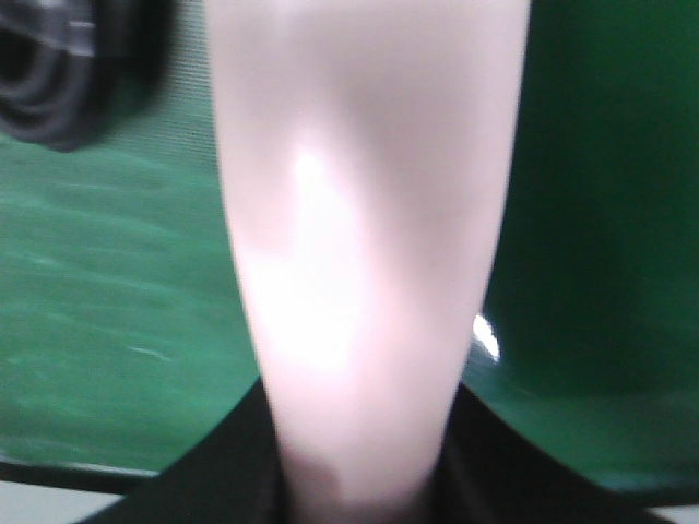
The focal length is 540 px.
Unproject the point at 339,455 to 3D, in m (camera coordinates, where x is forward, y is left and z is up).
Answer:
(0.081, 0.002, -0.032)

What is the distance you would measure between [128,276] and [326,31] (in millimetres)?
125

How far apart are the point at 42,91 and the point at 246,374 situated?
0.333 feet

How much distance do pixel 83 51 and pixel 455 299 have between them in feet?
0.31

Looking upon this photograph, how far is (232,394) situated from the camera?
18.1cm

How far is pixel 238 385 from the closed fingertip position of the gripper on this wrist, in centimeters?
7.1

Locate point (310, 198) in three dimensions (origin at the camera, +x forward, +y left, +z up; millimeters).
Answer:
(71, 5, 6)

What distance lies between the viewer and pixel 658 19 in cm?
12.4

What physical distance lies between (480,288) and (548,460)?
0.03m

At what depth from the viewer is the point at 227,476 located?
0.225 ft

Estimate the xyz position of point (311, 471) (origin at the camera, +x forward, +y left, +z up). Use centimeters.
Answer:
(8.4, 0.6, -3.5)

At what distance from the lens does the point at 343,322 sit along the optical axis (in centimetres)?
7.4

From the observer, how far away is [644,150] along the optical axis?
0.14 meters

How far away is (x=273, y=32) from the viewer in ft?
0.21

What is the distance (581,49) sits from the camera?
127mm

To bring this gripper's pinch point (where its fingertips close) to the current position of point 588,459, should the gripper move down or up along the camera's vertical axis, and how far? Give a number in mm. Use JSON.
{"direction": "down", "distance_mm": 44}

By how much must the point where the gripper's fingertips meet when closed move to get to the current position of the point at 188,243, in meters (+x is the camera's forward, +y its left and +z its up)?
(0.040, 0.048, 0.030)

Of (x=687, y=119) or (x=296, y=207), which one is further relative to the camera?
(x=687, y=119)

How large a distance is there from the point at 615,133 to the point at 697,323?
0.07m

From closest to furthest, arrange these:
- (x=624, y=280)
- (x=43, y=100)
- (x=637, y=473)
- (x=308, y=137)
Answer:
(x=308, y=137) < (x=43, y=100) < (x=624, y=280) < (x=637, y=473)

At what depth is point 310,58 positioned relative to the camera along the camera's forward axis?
2.61 inches

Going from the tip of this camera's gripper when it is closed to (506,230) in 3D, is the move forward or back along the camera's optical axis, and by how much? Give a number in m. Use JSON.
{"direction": "forward", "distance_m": 0.027}

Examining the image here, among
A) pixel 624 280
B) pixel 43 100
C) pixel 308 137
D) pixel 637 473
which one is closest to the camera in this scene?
pixel 308 137

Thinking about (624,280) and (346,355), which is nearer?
(346,355)

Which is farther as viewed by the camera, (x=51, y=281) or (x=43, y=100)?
(x=51, y=281)

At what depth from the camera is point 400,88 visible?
0.07 metres

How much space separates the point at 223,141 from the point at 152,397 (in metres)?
0.14
